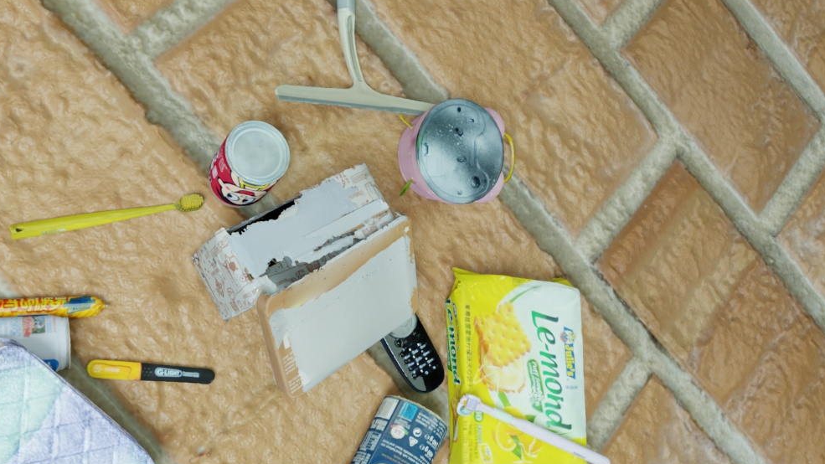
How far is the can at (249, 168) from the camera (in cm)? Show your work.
Edge pixels: (278, 130), (216, 197)
Physical size: about 9.3 cm
Size in pixels = sqrt((278 - 216)^2 + (197 - 130)^2) = 91 px
Focal length: about 770 px
Distance = focal length * physical size / size in pixels = 770 * 9.3 / 91 = 78.7 cm
